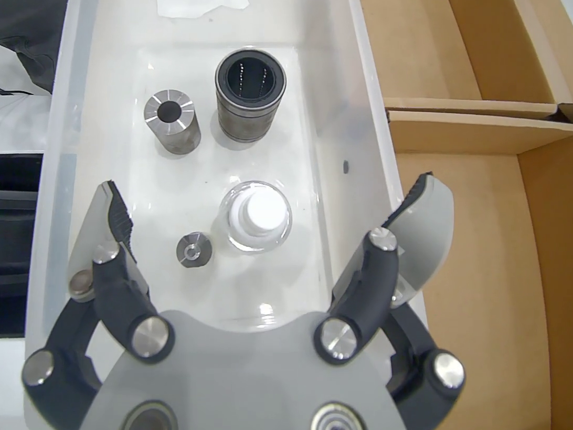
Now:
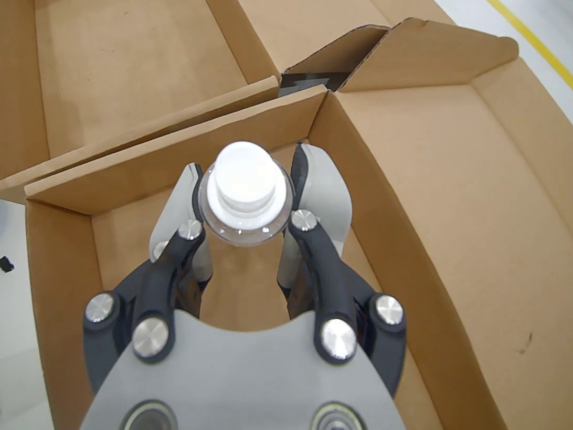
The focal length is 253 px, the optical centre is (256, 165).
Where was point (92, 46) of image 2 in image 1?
hidden
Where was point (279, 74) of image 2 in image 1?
[556, 105]
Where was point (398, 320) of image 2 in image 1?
on the gripper
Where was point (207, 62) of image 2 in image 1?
[449, 59]
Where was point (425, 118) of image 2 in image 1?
out of view
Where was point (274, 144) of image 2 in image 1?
[503, 149]
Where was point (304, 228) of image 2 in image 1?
moved
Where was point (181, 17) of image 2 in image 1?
[429, 9]
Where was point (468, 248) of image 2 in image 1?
out of view
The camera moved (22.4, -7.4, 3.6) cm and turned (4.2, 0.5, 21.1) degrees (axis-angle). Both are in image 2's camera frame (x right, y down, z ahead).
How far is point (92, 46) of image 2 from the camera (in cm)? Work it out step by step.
Same point in image 1: hidden, so can't triangulate
Depth ≈ 27.5 cm
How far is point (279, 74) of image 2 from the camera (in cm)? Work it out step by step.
Same point in image 1: (556, 105)
Lens distortion: too large to triangulate
Depth ≈ 17.9 cm
